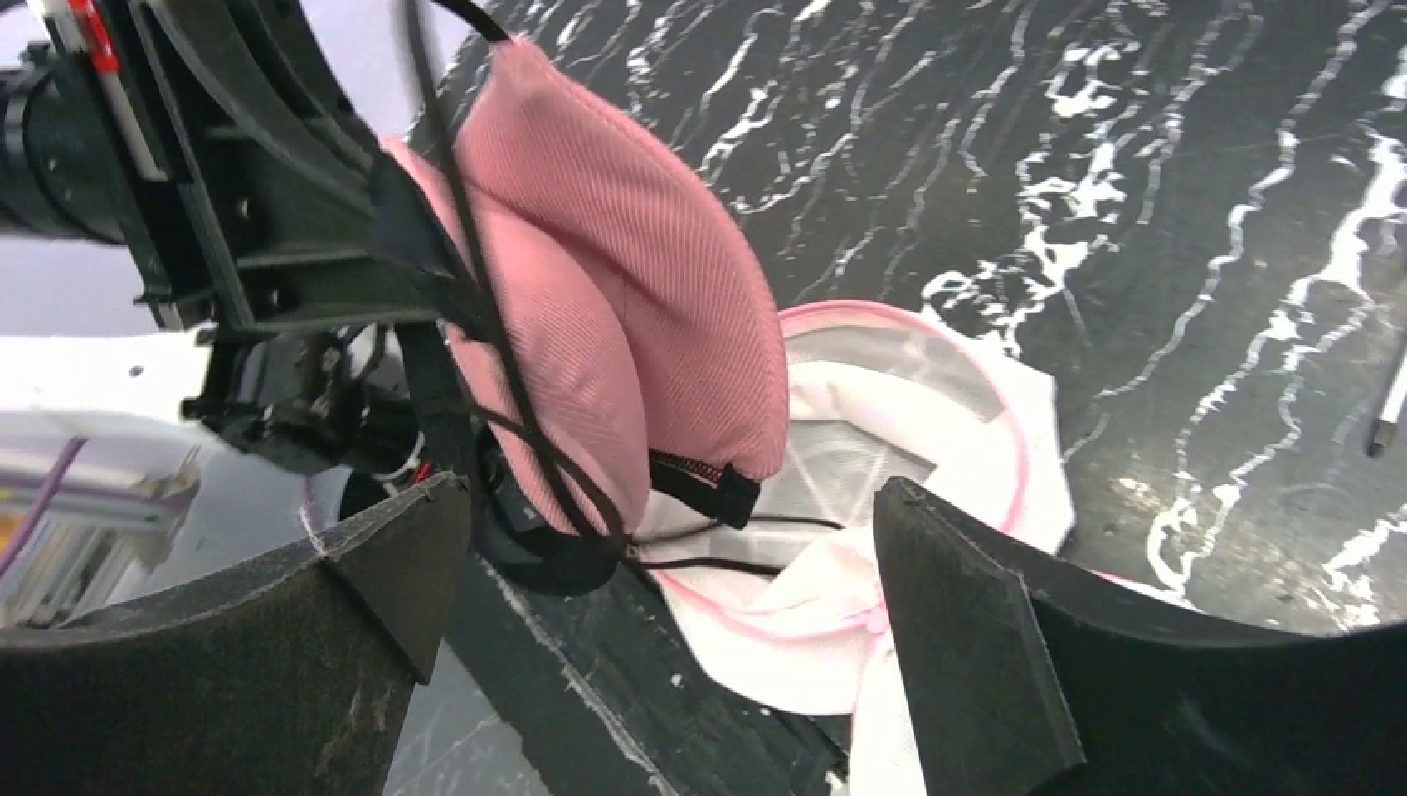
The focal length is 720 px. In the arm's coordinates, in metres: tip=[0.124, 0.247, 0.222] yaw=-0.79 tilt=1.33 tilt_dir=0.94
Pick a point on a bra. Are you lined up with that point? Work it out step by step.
Bra: pixel (614, 282)
Going straight down, the gripper lands at: (942, 604)
Offset right in the image ≈ -0.028 m
Offset up in the image ≈ 0.067 m
Image right, in the arm's axes = (cos(yaw), sin(yaw)) = (cos(-0.79), sin(-0.79)) = (0.704, -0.710)
Image up, in the arm's axes = (-sin(yaw), cos(yaw)) = (0.710, 0.704)
Move = offset right × image right + offset up × image up = -0.028 × (0.704, -0.710) + 0.067 × (0.710, 0.704) = (0.028, 0.067) m
Target = tip + move = (0.124, 0.247) + (0.028, 0.067) = (0.152, 0.314) m
Distance to move = √(0.028² + 0.067²) = 0.073 m
Lined up (within 0.02 m)? 0.073 ≥ 0.02, so no
